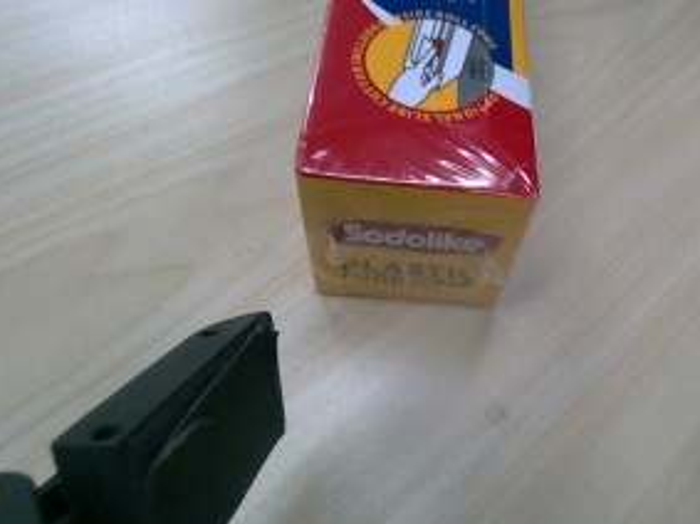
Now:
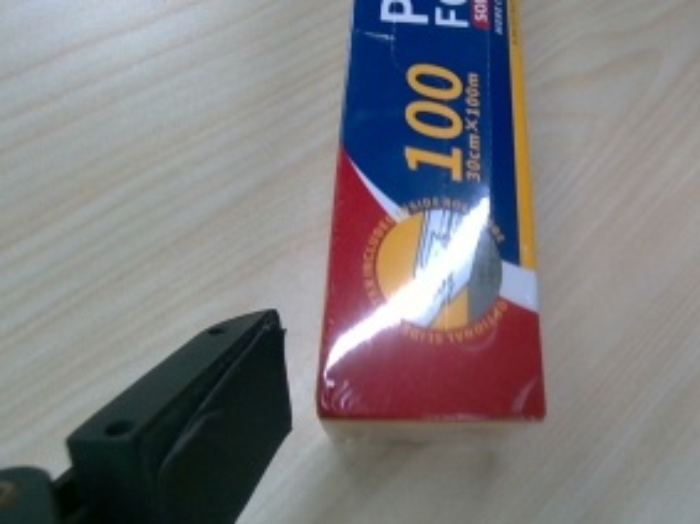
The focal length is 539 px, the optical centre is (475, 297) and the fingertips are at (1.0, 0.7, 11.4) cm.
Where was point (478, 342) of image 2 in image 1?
[467, 124]
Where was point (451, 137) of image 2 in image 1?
out of view
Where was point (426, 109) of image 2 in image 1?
out of view
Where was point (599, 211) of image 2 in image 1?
[601, 117]
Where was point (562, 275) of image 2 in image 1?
[564, 165]
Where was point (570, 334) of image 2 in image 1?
[572, 218]
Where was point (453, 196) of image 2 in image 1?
[447, 10]
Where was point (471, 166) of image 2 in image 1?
out of view
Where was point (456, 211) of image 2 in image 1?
[448, 21]
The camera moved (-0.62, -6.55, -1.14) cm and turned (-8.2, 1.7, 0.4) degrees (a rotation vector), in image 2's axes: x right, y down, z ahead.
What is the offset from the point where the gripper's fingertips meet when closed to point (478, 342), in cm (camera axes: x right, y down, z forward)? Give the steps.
Match in image 1: (467, 124)
Lens distortion: small
Corrected for the turn = (467, 124) rotated by (8.2, -1.7, -0.4) degrees = (448, 34)
Disparity in y = 34 − 342 = -308 px
Pixels from centre = 34 − 297 = -263 px
Depth = (focal length × move down − pixels from centre × move ahead) ÷ disparity = (539 × (-6.55) − (-263) × (-1.14)) ÷ (-308) = (-3530.45 − 299.82) ÷ (-308) = -3830.27 ÷ (-308) = 12.4 cm
Right of the camera = (x − centre x) × depth ÷ focal length = (478 − 475) × 12.4 ÷ 539 = 0.1 cm
Down from the camera = (y − centre y) × depth ÷ focal length = (342 − 297) × 12.4 ÷ 539 = 1.0 cm
From the fingertips = (right, down, depth) − fingertips = (0.1, 1.0, 12.4) − (1.0, 0.7, 11.4) = (-0.9, 0.3, 1.0) cm
Between the fingers? maybe
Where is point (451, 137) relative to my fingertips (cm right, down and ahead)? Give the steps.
Match in image 1: out of view, so can't triangulate
Depth by eye ≈ 13.9 cm
Right of the camera = (x − centre x) × depth ÷ focal length = (451 − 475) × 13.9 ÷ 539 = -0.6 cm
Down from the camera = (y − centre y) × depth ÷ focal length = (137 − 297) × 13.9 ÷ 539 = -4.1 cm
From the fingertips = (right, down, depth) − fingertips = (-0.6, -4.1, 13.9) − (1.0, 0.7, 11.4) = (-1.6, -4.8, 2.5) cm
Between the fingers? no
